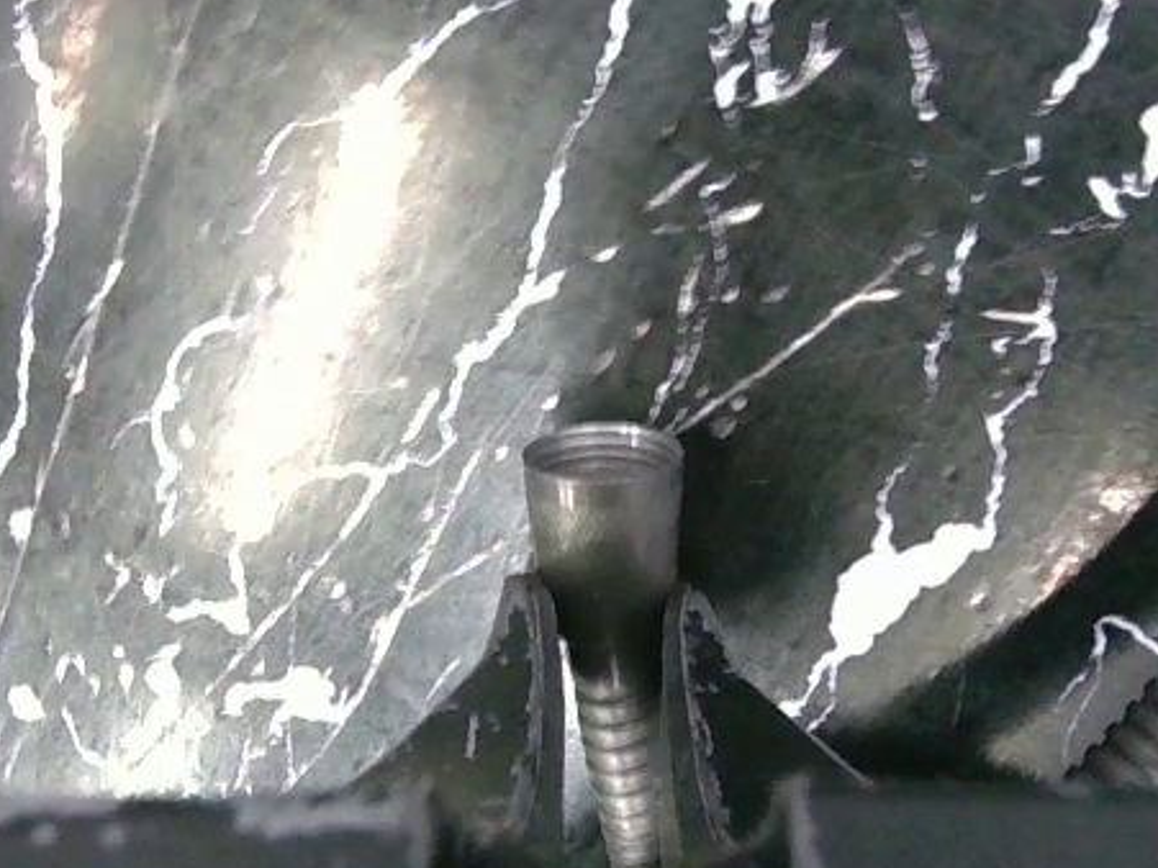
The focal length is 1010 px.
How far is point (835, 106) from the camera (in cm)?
12.9
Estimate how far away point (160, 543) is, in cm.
16.7
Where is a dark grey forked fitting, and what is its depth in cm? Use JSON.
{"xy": [602, 481], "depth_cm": 12.8}
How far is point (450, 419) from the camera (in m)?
0.15
